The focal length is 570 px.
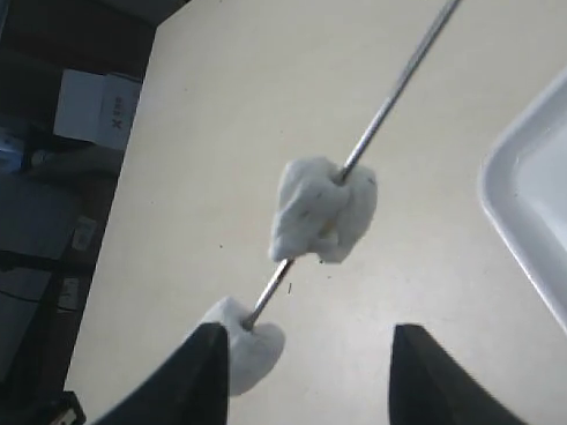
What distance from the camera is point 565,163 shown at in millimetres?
280

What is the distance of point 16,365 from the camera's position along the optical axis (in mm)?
1678

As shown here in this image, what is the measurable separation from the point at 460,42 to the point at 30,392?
1.677 metres

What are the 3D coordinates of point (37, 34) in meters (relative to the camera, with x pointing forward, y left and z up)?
(1.741, 0.726, 0.528)

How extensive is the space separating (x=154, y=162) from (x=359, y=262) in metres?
0.504

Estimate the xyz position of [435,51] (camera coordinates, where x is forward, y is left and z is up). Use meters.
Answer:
(0.383, -0.104, 0.109)

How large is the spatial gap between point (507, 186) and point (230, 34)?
1.595 feet

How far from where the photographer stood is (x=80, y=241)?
1872 millimetres

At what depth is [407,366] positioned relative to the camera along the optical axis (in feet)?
0.333

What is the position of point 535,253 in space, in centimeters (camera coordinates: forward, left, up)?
(27.6, -12.4, -2.0)

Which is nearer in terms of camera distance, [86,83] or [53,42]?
[86,83]

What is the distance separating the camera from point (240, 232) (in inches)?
21.59

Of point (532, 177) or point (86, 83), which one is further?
point (86, 83)

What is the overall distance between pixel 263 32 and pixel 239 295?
289 millimetres

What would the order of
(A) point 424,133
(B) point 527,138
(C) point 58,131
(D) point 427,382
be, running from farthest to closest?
(C) point 58,131 > (A) point 424,133 > (B) point 527,138 > (D) point 427,382

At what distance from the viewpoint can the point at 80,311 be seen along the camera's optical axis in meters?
1.790

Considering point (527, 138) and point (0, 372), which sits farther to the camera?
point (0, 372)

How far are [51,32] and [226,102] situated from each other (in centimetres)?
133.2

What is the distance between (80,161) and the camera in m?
1.759

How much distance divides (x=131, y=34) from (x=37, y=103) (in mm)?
405

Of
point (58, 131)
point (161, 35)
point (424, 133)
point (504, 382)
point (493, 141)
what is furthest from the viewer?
point (58, 131)

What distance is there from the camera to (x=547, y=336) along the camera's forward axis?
0.266 meters

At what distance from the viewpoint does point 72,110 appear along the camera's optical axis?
1.577 metres
